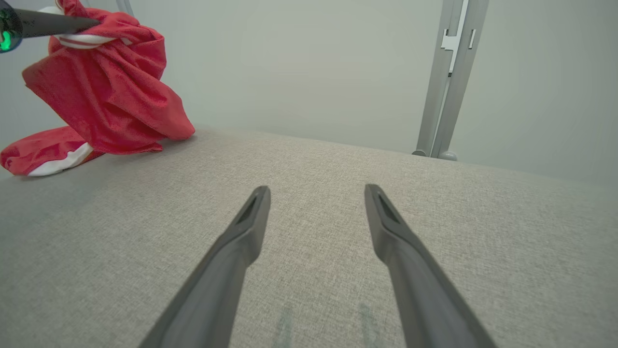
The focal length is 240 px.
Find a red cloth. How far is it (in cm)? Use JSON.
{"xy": [97, 83], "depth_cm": 28.8}
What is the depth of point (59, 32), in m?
0.236
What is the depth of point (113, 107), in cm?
30.5
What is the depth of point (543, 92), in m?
0.440
